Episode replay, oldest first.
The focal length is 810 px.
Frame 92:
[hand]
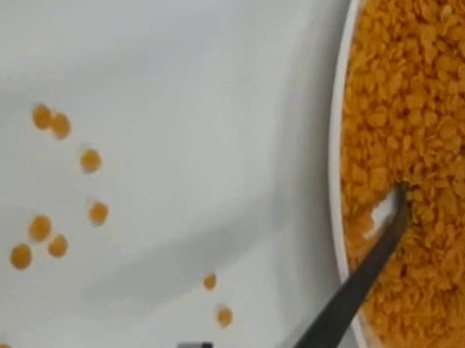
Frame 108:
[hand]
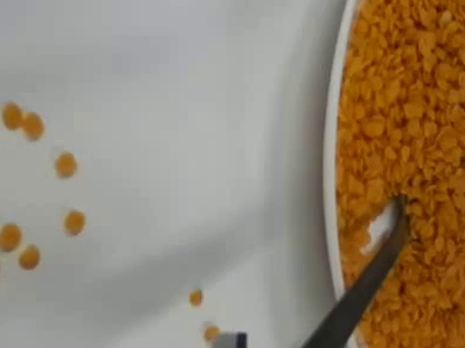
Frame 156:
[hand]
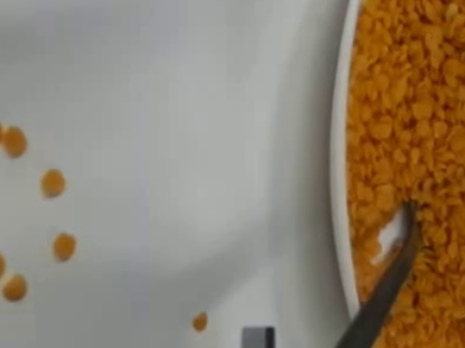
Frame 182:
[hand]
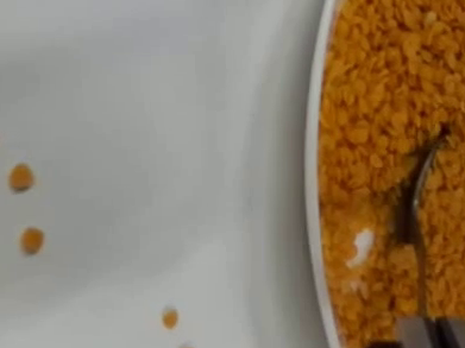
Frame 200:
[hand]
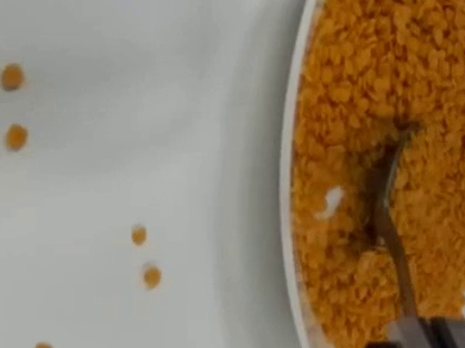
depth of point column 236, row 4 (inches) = 7.9
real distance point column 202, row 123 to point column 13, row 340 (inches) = 2.7
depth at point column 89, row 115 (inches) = 6.5
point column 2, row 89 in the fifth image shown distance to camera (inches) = 5.9
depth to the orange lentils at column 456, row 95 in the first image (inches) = 9.8
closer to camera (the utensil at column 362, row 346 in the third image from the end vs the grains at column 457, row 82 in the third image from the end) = utensil
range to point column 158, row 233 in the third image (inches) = 6.1
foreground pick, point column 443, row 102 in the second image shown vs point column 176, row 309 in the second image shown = point column 176, row 309 in the second image shown
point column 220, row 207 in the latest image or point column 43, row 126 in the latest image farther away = point column 220, row 207 in the latest image
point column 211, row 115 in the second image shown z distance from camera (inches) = 7.2
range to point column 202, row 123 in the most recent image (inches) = 7.6
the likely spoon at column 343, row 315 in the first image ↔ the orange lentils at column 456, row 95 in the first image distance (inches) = 3.6
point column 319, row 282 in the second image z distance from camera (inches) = 8.4
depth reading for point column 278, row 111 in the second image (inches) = 8.0
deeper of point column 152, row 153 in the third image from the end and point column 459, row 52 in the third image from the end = point column 459, row 52 in the third image from the end
